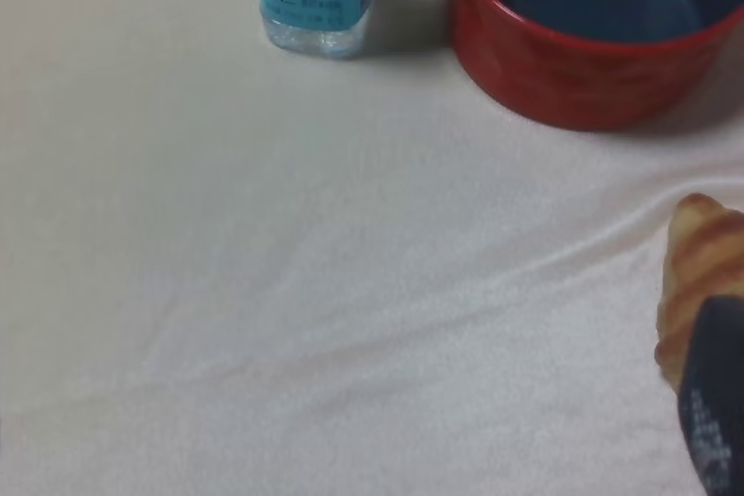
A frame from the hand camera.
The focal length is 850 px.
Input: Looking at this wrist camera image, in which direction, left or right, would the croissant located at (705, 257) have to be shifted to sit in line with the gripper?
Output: left
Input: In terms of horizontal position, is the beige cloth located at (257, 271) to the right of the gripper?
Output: nope
